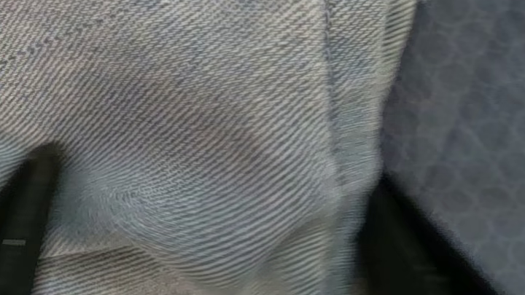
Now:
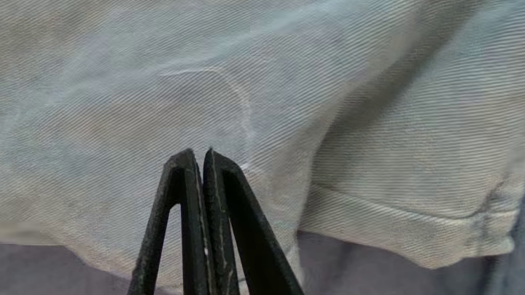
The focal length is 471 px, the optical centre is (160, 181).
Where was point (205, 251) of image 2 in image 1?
on the gripper
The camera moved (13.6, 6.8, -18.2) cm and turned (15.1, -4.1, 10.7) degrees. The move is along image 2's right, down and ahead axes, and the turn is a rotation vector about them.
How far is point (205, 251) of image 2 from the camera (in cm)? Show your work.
Same point in image 1: it moves with the camera, so can't triangulate
Depth ≈ 9.9 cm
